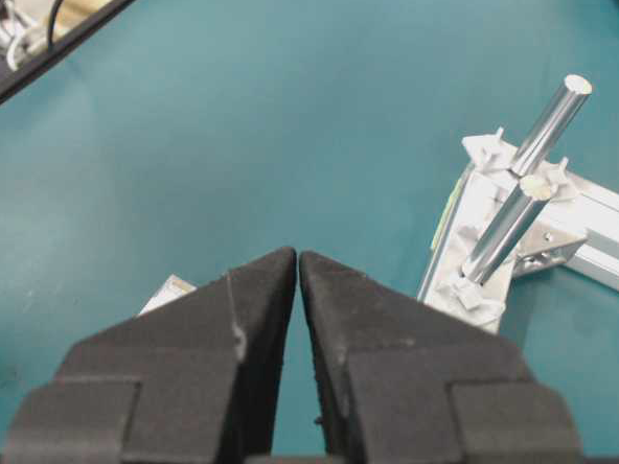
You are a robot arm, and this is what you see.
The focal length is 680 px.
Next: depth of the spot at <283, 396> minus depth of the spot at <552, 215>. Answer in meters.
Approximately -0.047 m.
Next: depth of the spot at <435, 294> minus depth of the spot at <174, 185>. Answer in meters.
Approximately -0.045 m.
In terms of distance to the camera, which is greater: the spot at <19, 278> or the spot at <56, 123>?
The spot at <56, 123> is the farther one.
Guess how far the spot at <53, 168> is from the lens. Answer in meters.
0.294 m, roughly.
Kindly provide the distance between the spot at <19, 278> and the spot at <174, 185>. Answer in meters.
About 0.079 m apart.
